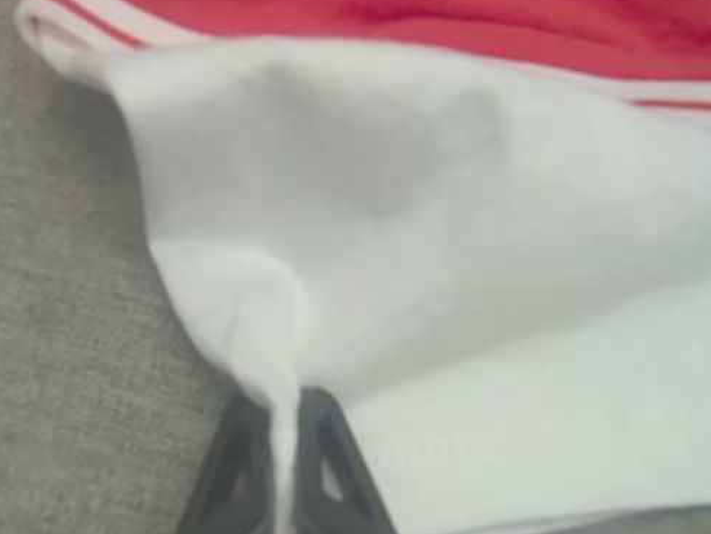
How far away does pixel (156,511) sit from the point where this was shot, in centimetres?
8.8 centimetres from the camera.
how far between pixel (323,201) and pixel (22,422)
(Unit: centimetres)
Roughly 5.2 centimetres in a straight line.
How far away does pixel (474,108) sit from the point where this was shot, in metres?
About 0.101 metres from the camera.
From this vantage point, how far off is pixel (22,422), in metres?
I'd estimate 0.090 metres.
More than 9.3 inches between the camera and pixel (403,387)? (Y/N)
N
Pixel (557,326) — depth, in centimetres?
That's 11.1 centimetres.
